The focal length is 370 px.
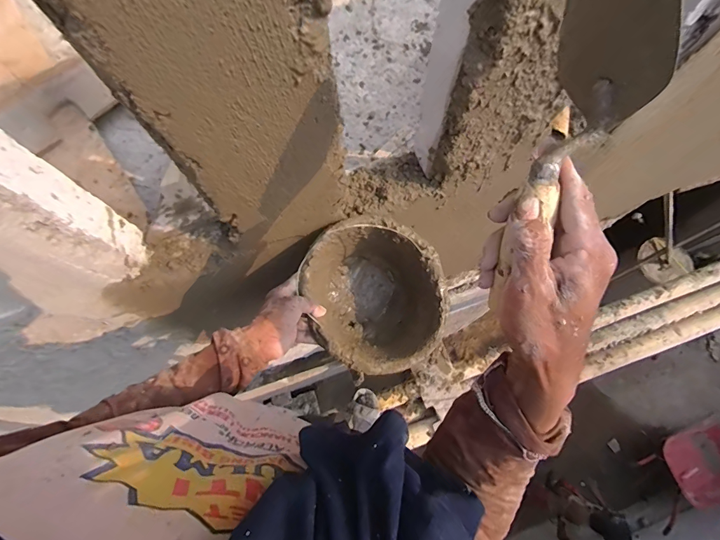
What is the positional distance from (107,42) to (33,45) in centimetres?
120.3

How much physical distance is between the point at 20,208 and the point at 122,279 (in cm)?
19.9

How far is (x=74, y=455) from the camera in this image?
0.802ft

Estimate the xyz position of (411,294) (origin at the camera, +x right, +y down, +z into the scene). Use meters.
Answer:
(0.102, 0.048, 0.727)

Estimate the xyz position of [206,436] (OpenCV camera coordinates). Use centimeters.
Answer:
(-14.2, 15.3, 33.8)

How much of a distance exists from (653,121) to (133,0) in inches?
32.81

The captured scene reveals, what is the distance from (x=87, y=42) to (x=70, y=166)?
2.611 feet

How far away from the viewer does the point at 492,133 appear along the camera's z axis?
1.773 feet

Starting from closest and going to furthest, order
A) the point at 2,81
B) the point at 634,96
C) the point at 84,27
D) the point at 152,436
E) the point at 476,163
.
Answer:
1. the point at 634,96
2. the point at 84,27
3. the point at 152,436
4. the point at 476,163
5. the point at 2,81

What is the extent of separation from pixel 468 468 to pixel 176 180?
1.999 feet

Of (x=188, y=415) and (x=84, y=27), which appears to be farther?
(x=188, y=415)

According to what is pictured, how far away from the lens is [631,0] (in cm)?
21.0

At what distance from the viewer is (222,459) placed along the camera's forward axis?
31.2cm

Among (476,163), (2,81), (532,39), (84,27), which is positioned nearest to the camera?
(84,27)

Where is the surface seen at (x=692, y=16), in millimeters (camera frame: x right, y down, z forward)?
(436, -332, 481)

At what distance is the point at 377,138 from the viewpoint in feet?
3.13

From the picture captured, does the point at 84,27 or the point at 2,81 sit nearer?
the point at 84,27

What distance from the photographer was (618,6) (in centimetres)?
21.8

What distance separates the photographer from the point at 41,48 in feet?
3.52

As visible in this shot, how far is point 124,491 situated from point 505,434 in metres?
0.28

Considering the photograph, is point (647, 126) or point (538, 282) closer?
point (538, 282)

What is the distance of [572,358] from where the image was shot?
0.863 feet

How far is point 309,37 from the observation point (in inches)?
12.23
